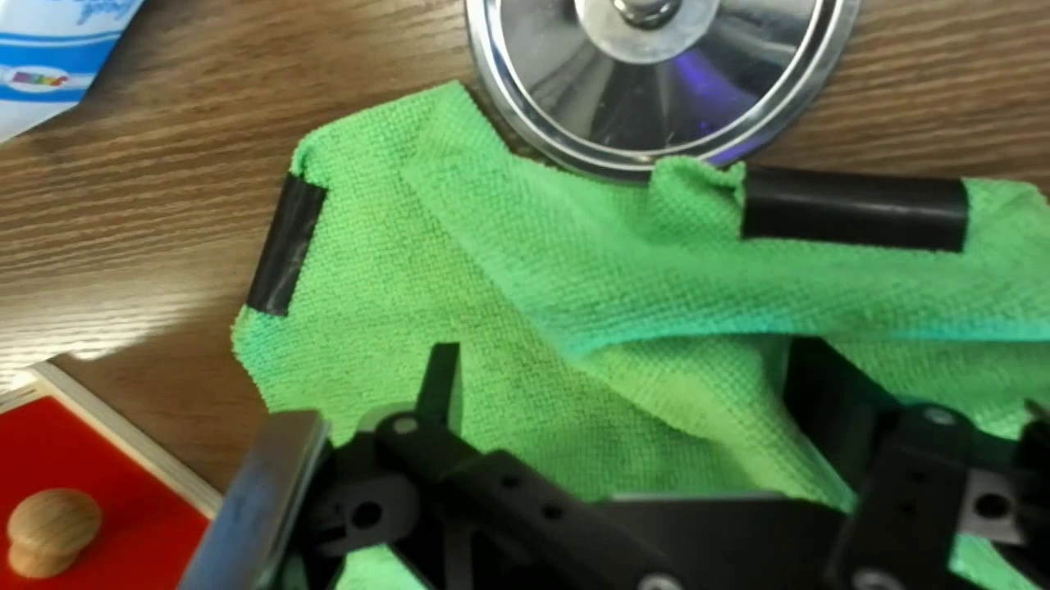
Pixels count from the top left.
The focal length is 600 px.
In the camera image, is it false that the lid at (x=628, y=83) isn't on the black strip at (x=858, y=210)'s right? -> no
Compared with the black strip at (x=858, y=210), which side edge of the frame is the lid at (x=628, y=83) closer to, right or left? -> left
